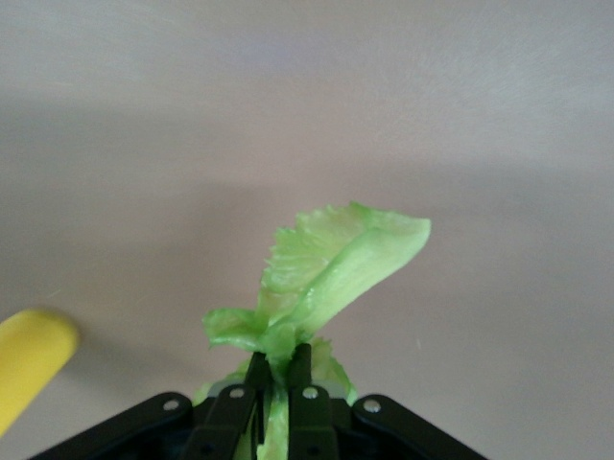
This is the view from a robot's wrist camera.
**Question:** Give me the depth of the yellow mustard bottle near [29, 359]. Measure in mm.
**Answer:** 219

**Question:** Please determine whether point [242, 293] is closer to the camera than the ruffled green lettuce leaf near [326, 269]. Yes or no?
**Answer:** No.

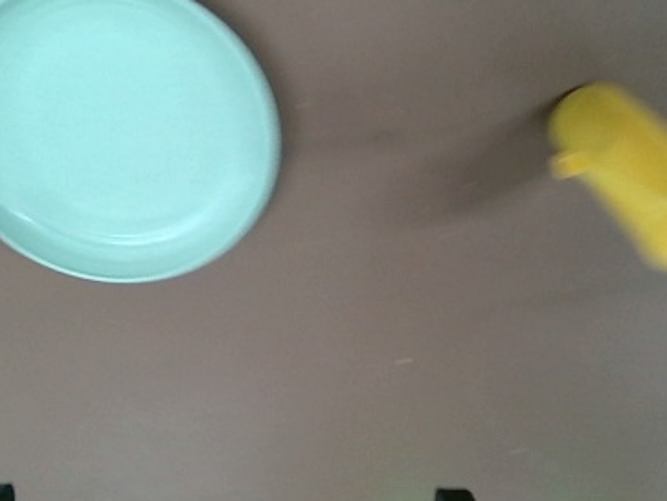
**Question:** Give me the depth of the yellow bottle near [658, 204]. Measure in mm.
**Answer:** 346

**Question:** Please determine whether point [208, 375] is closer to the camera than point [633, 92]. Yes or no?
**Answer:** No.

